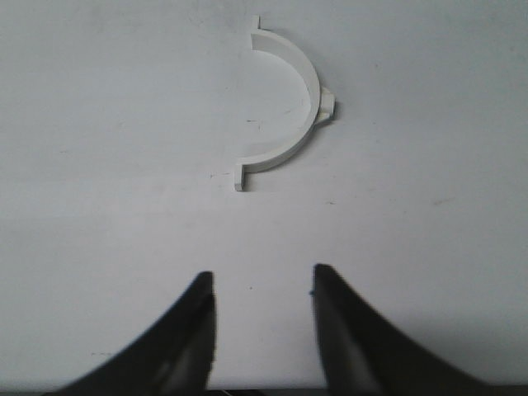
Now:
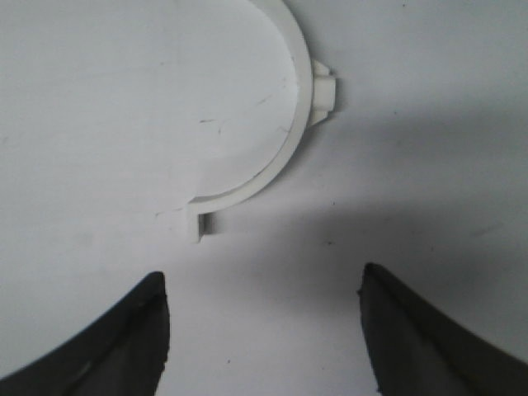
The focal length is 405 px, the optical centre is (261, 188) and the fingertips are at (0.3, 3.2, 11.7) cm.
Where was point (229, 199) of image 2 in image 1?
[264, 158]
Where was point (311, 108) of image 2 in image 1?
[318, 112]
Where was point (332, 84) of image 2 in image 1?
[332, 96]
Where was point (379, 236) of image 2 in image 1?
[365, 200]
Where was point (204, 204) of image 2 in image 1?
[246, 158]
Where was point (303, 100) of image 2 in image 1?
[313, 109]
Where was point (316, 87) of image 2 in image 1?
[322, 98]
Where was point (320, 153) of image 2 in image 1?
[324, 144]
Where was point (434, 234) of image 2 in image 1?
[405, 202]
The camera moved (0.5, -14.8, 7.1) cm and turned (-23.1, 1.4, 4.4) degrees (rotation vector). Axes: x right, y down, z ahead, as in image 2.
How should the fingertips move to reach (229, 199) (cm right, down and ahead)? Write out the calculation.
Match in image 1: (264, 158)
Lens distortion: small
Corrected for the turn = (264, 158) rotated by (23.1, -1.4, -4.4) degrees = (244, -21)
Parallax in y = -21 - 199 = -220 px
Pixels from centre = -21 - 188 = -209 px
Depth = (focal length * move down - pixels from centre * move ahead) / parallax = (405 * (-14.8) - (-209) * 7.1) / (-220) = (-5994 - (-1483.9)) / (-220) = -4510.1 / (-220) = 20.5 cm
Right of the camera = (x - centre x) * depth / focal length = (229 - 261) * 20.5 / 405 = -1.6 cm
Down from the camera = (y - centre y) * depth / focal length = (199 - 188) * 20.5 / 405 = 0.6 cm
Offset = (right, down, depth) - fingertips = (-1.6, 0.6, 20.5) - (0.3, 3.2, 11.7) = (-1.9, -2.6, 8.8) cm
Between the fingers? no
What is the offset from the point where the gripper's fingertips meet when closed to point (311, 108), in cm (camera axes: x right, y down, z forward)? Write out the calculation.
Match in image 1: (318, 112)
Lens distortion: small
Corrected for the turn = (318, 112) rotated by (23.1, -1.4, -4.4) degrees = (303, -87)
Parallax in y = -87 - 108 = -195 px
Pixels from centre = -87 - 188 = -275 px
Depth = (focal length * move down - pixels from centre * move ahead) / parallax = (405 * (-14.8) - (-275) * 7.1) / (-195) = (-5994 - (-1952.5)) / (-195) = -4041.5 / (-195) = 20.7 cm
Right of the camera = (x - centre x) * depth / focal length = (311 - 261) * 20.7 / 405 = 2.6 cm
Down from the camera = (y - centre y) * depth / focal length = (108 - 188) * 20.7 / 405 = -4.1 cm
Offset = (right, down, depth) - fingertips = (2.6, -4.1, 20.7) - (0.3, 3.2, 11.7) = (2.3, -7.3, 9.0) cm
Between the fingers? no
